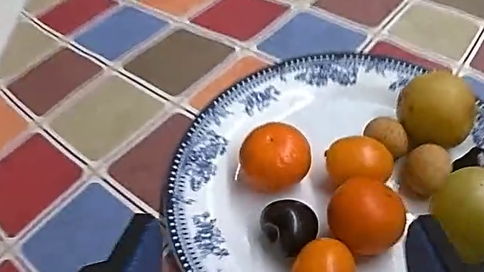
If the robot grabbed at the view's centre and missed the smooth orange seen at (x=365, y=212), which way should the next attempt move, right or left?
Right.

Should a planner that only sees the right half of the picture be able to grasp the smaller orange seen at (x=324, y=269)?
Yes.

